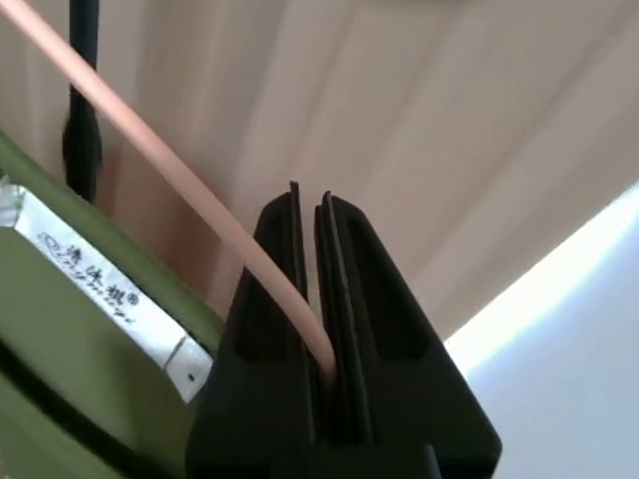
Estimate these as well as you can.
camera depth of point (157, 21): 20.0 inches
farthest of point (163, 6) and point (191, 148): point (191, 148)
distance between point (225, 169) and point (45, 133): 9.6 inches
point (123, 43) range from camera: 20.4 inches
